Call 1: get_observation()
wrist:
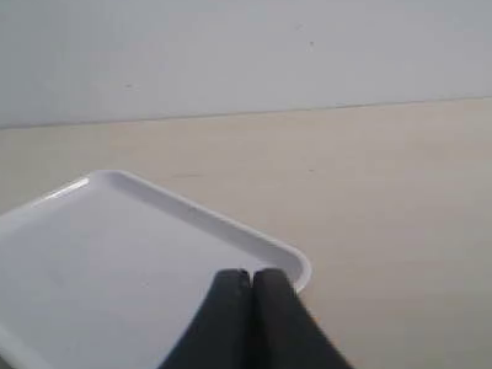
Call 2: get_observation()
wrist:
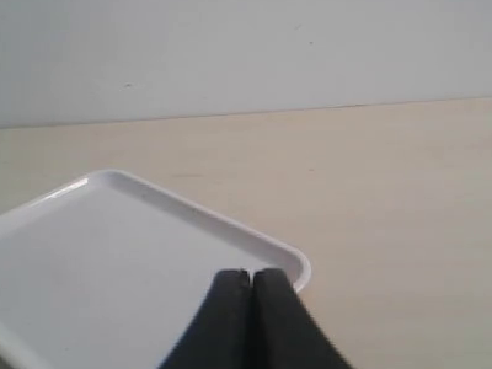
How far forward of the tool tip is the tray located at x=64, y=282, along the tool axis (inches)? 11.4in
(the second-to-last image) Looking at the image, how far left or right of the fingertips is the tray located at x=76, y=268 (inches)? Left 5.0in
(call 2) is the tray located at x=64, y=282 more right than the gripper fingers Nope
